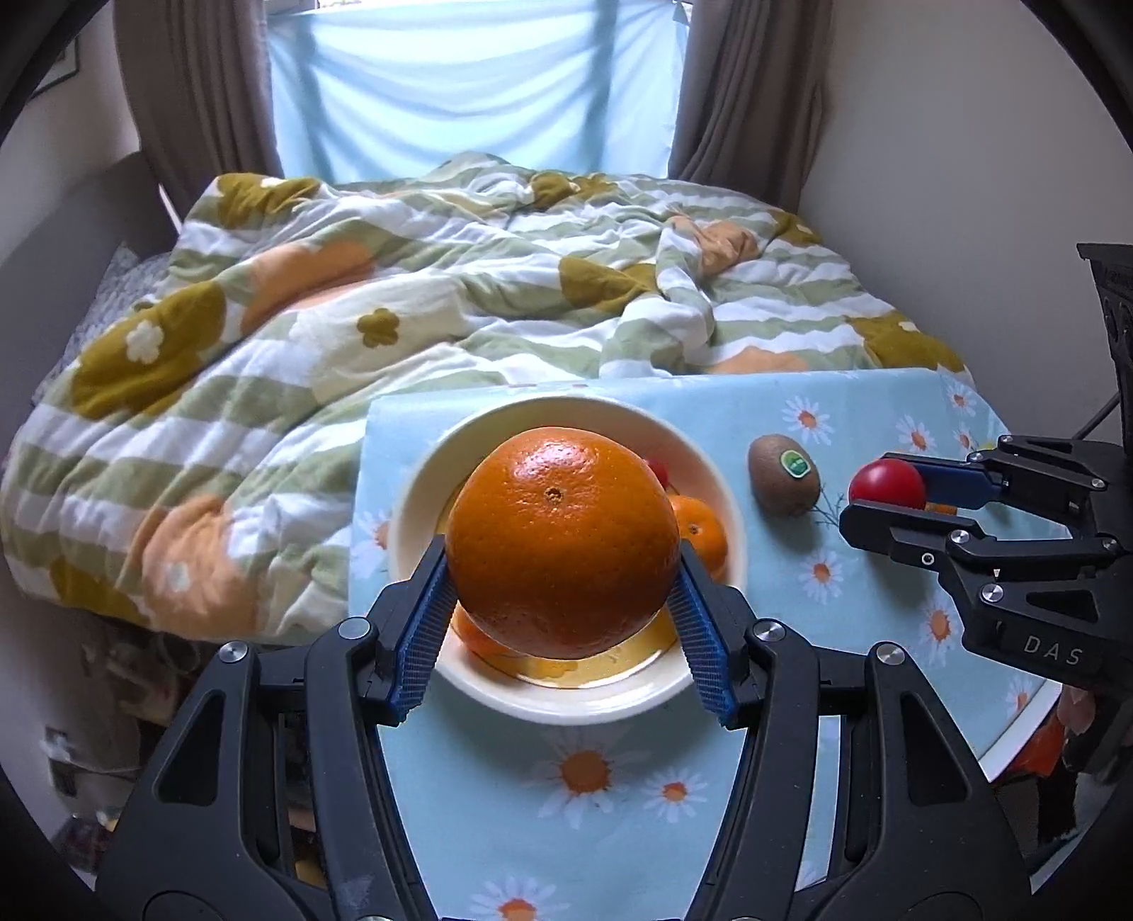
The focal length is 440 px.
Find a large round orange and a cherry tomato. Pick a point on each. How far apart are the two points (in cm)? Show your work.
Large round orange: pixel (560, 535), depth ≈ 8.5 cm
Cherry tomato: pixel (891, 481), depth ≈ 12.6 cm
Gap in the image plane ≈ 12.0 cm
Depth gap = 12.6 - 8.5 = 4.1 cm
Distance = √(gap in the image plane² + depth gap²) = √(12.0² + 4.1²) = 12.7 cm
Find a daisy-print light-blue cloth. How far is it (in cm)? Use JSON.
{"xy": [501, 798], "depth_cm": 16.6}
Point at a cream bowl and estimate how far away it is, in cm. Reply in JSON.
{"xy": [631, 692], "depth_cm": 18.8}
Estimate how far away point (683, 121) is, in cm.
109.3
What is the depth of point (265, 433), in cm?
50.8
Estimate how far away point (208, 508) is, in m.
0.44
